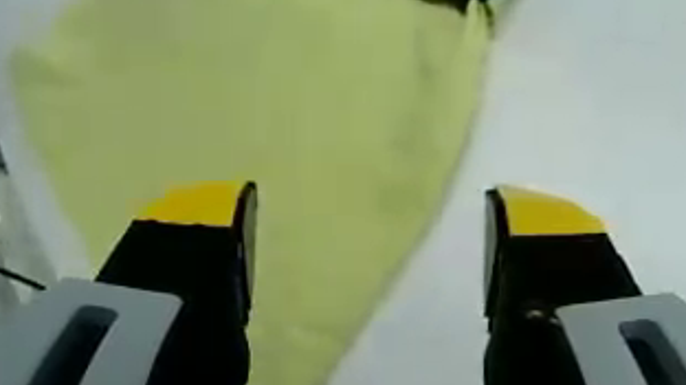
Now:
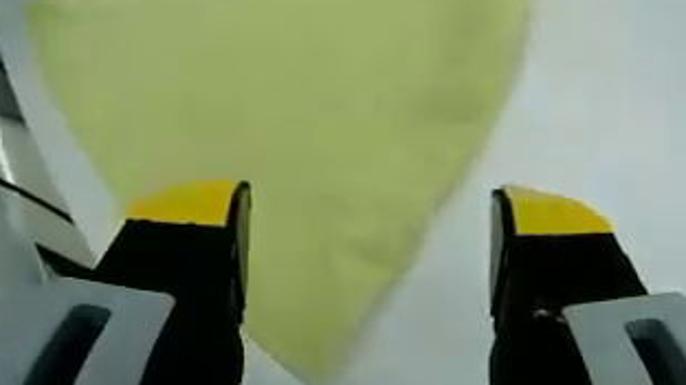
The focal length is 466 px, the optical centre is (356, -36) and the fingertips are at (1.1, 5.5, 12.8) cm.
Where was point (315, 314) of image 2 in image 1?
[273, 377]
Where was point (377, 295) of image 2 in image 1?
[328, 365]
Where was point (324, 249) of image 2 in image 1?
[280, 324]
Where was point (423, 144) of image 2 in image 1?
[371, 233]
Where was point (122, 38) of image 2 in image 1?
[98, 105]
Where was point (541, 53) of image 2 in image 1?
[491, 143]
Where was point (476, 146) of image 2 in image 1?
[418, 239]
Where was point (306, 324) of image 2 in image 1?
[266, 384]
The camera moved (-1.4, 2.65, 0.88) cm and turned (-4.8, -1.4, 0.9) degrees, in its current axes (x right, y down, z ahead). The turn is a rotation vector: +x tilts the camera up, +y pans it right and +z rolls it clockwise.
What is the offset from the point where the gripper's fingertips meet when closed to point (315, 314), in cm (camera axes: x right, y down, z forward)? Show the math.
Same point in image 1: (273, 377)
Lens distortion: too large to triangulate
Depth ≈ 13.5 cm
Right of the camera ≈ -1.5 cm
Down from the camera ≈ 12.8 cm
Offset = (right, down, depth) - fingertips = (-1.5, 12.8, 13.5) - (1.1, 5.5, 12.8) = (-2.6, 7.3, 0.7) cm
Between the fingers? no
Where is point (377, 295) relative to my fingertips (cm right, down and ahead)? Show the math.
Same point in image 1: (328, 365)
Lens distortion: too large to triangulate
Depth ≈ 13.6 cm
Right of the camera ≈ 0.7 cm
Down from the camera ≈ 11.8 cm
Offset = (right, down, depth) - fingertips = (0.7, 11.8, 13.6) - (1.1, 5.5, 12.8) = (-0.4, 6.3, 0.8) cm
Between the fingers? no
